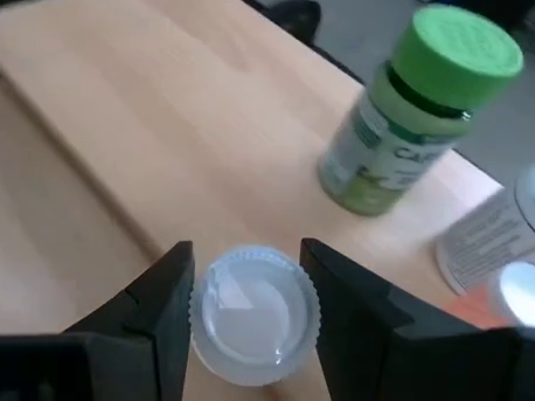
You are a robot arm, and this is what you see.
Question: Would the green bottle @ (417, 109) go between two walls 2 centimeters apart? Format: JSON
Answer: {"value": false}

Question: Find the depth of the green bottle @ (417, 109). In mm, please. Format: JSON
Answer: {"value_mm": 147}

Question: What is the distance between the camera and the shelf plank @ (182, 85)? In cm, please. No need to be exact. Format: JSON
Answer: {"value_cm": 24}

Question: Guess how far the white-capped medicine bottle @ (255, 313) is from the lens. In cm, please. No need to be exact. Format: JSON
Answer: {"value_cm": 9}

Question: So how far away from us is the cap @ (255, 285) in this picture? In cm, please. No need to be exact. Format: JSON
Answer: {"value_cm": 9}

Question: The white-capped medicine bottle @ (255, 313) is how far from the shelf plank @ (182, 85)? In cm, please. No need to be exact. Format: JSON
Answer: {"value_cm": 19}

